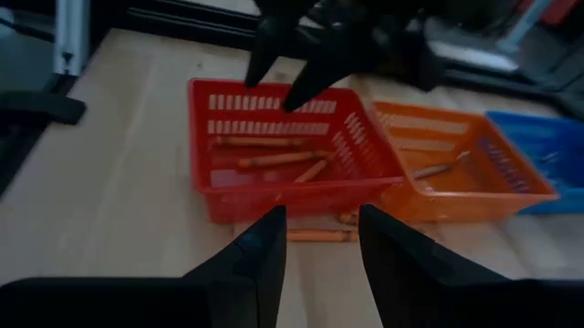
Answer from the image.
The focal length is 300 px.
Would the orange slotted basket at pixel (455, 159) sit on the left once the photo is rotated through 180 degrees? Yes.
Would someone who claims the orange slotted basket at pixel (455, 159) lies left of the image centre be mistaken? Yes.
